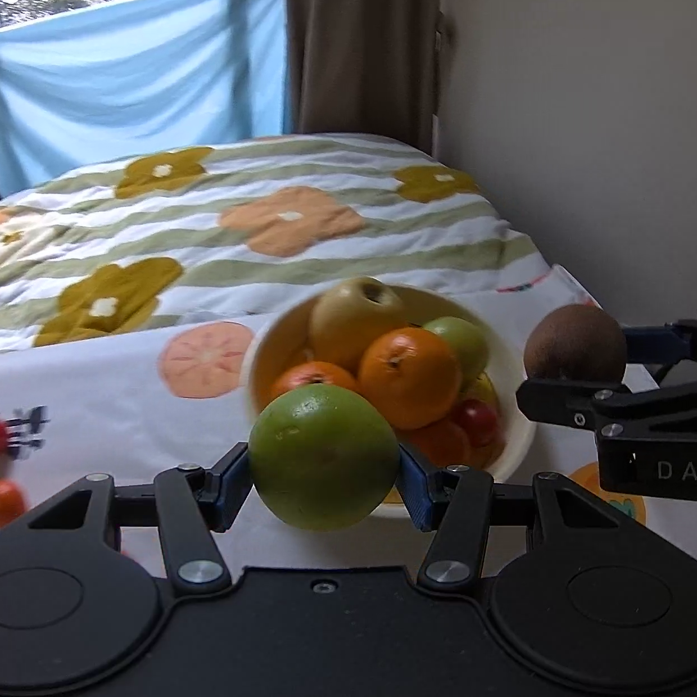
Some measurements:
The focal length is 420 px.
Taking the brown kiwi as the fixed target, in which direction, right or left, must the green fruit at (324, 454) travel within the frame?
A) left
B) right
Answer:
B
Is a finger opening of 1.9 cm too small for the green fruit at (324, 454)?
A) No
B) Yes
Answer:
B
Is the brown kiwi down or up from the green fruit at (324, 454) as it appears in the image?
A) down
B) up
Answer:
B
